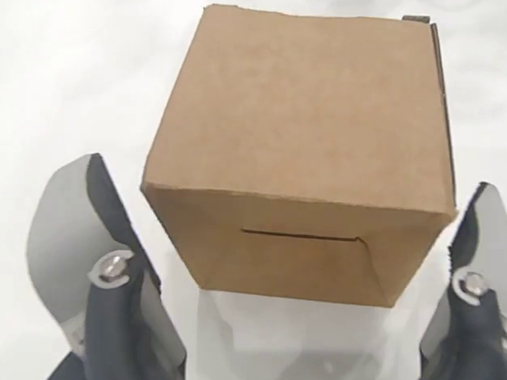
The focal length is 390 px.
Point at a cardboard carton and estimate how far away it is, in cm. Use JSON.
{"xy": [306, 125], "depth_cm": 10.6}
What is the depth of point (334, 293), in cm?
14.8
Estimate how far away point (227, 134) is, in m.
0.104
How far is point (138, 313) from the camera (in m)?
0.077
